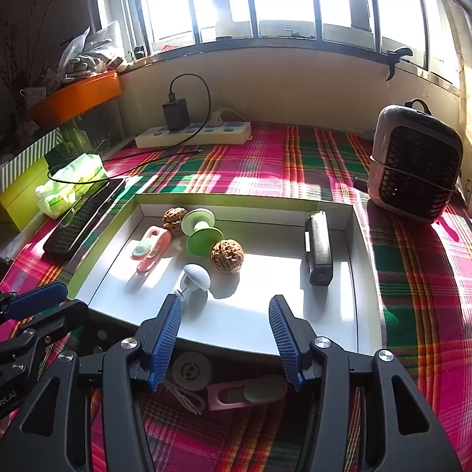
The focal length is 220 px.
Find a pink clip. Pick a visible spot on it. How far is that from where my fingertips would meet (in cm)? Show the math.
Where the fingertips would meet: at (224, 305), depth ≈ 12.9 cm
Pink clip: at (158, 237), depth ≈ 21.2 cm
Forward = object depth − fingertip depth = 21.2 − 12.9 = 8.3 cm
Right of the fingertips ≈ -6.3 cm
Down from the fingertips ≈ -4.3 cm
Total distance = √(forward² + right² + down²) = √(8.3² + (-6.3)² + (-4.3)²) = 11.3 cm
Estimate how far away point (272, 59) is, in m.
0.359
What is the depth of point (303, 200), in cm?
20.3
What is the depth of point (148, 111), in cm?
52.3
